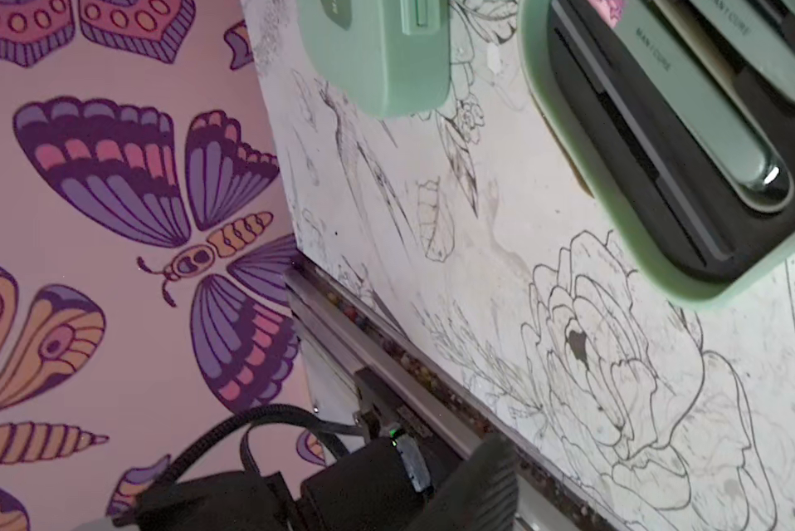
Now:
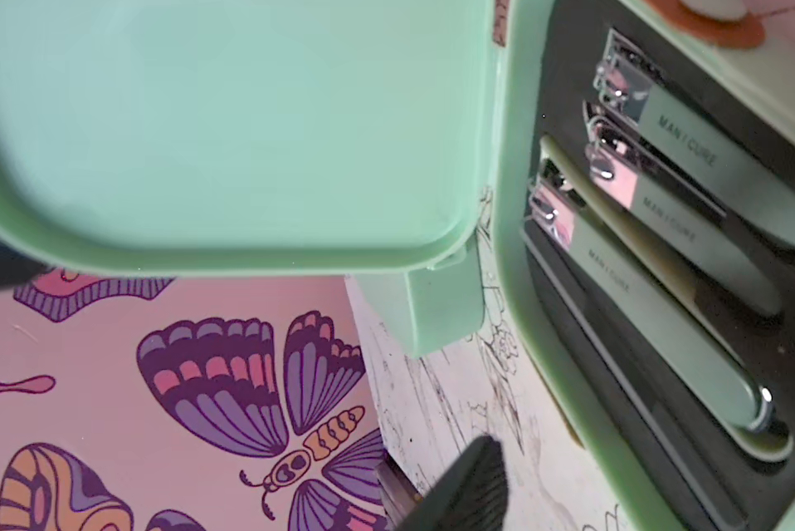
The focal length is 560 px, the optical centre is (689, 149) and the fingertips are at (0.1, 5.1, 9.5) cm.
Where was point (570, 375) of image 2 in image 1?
[577, 134]
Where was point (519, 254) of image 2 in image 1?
[542, 25]
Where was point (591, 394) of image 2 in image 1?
[595, 152]
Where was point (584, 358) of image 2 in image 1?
[593, 123]
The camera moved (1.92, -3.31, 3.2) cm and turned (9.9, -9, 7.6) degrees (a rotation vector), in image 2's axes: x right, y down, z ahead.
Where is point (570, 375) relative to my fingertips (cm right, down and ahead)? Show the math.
Match in image 1: (577, 134)
Lens distortion: small, but non-square pixels can throw off triangulation
Estimated depth ≈ 14.1 cm
Right of the camera ≈ -3.0 cm
Down from the camera ≈ 5.3 cm
From the fingertips = (right, down, depth) − fingertips = (-3.0, 5.3, 14.1) − (0.1, 5.1, 9.5) = (-3.1, 0.2, 4.6) cm
Is that point where the fingertips would close? no
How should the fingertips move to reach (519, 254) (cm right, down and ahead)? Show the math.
Match in image 1: (542, 25)
Lens distortion: small, but non-square pixels can throw off triangulation
Estimated depth ≈ 14.8 cm
Right of the camera ≈ -4.5 cm
Down from the camera ≈ 2.6 cm
From the fingertips = (right, down, depth) − fingertips = (-4.5, 2.6, 14.8) − (0.1, 5.1, 9.5) = (-4.6, -2.5, 5.3) cm
Is that point where the fingertips would close? no
